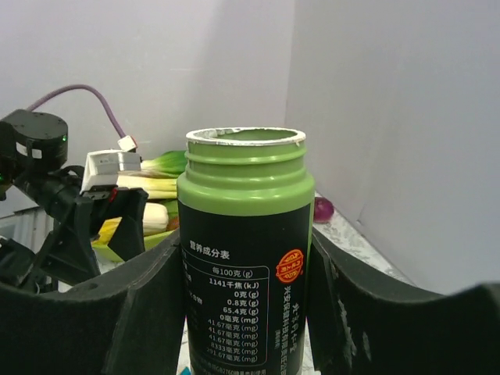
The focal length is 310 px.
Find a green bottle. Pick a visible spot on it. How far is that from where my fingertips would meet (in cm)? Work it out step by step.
Where the fingertips would meet: at (247, 230), depth ≈ 14.9 cm
Green bottle: at (245, 187), depth ≈ 9.0 cm
Ahead = object depth - fingertip depth = 9.0 - 14.9 = -5.9 cm
Right of the fingertips ≈ 0.0 cm
Down from the fingertips ≈ -2.0 cm
Distance = √(ahead² + right² + down²) = √((-5.9)² + 0.0² + (-2.0)²) = 6.2 cm
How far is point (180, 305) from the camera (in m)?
0.118
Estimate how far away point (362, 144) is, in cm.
74.7
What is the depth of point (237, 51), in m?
0.838
